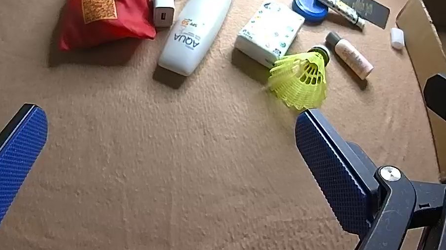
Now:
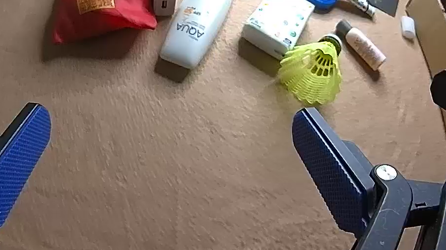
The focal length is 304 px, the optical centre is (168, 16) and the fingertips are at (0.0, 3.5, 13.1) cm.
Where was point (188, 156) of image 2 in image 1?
[182, 156]
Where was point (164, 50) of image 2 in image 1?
[162, 59]
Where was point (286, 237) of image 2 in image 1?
[274, 234]
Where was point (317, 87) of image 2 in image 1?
[305, 94]
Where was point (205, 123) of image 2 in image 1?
[199, 126]
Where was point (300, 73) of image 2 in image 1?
[289, 81]
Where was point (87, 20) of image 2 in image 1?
[92, 29]
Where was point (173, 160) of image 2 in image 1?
[168, 159]
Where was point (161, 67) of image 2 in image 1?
[159, 73]
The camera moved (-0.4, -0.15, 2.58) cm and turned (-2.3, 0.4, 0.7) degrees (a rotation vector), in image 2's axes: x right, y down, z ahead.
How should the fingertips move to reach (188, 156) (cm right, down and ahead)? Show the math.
In image 1: (182, 156)
Lens distortion: noticeable, but triangulation still works here
With the camera's turn undone = (182, 156) rotated by (2.3, -0.4, -0.7) degrees = (181, 141)
Shift in y = 141 - 156 = -15 px
Pixels from centre = 141 - 16 = 125 px
Depth = (focal length * move down - pixels from centre * move ahead) / shift = (304 * (-0.15) - 125 * 2.58) / (-15) = (-45.6 - 322.5) / (-15) = -368.1 / (-15) = 24.5 cm
Right of the camera ≈ 1.7 cm
Down from the camera ≈ 12.2 cm
From the fingertips = (right, down, depth) - fingertips = (1.7, 12.2, 24.5) - (0.0, 3.5, 13.1) = (1.7, 8.7, 11.4) cm
If I closed now, would that point be between the fingertips? no
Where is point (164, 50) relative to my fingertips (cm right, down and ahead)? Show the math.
In image 1: (162, 59)
Lens distortion: small
With the camera's turn undone = (162, 59) rotated by (2.3, -0.4, -0.7) degrees = (160, 47)
Shift in x = 160 - 164 = -4 px, too small to triangulate
Depth by eye ≈ 29.8 cm
Right of the camera = (x - centre x) * depth / focal length = (164 - 168) * 29.8 / 304 = -0.4 cm
Down from the camera = (y - centre y) * depth / focal length = (50 - 16) * 29.8 / 304 = 3.3 cm
From the fingertips = (right, down, depth) - fingertips = (-0.4, 3.3, 29.8) - (0.0, 3.5, 13.1) = (-0.4, -0.2, 16.7) cm
If I closed now, would that point be between the fingertips? no
